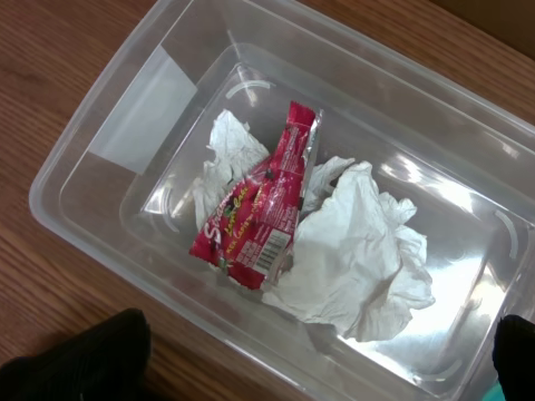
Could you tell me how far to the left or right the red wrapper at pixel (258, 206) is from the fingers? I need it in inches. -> 1.9 in left.
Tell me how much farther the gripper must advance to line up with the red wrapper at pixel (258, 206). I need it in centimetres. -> 16.7 cm.
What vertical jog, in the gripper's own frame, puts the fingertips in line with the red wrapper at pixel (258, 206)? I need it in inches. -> 1.9 in down.
